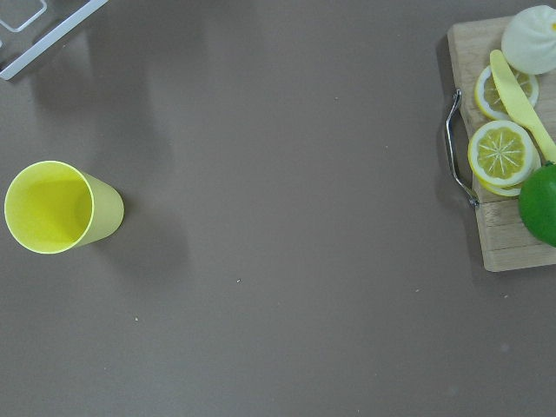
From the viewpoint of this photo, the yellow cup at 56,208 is 38.5 cm away.
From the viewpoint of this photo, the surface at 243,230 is 40.4 cm away.
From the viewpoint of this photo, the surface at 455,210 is 39.4 cm away.
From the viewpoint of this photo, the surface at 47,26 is 42.2 cm away.
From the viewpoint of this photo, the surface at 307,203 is 40.2 cm away.
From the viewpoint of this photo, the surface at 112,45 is 41.8 cm away.
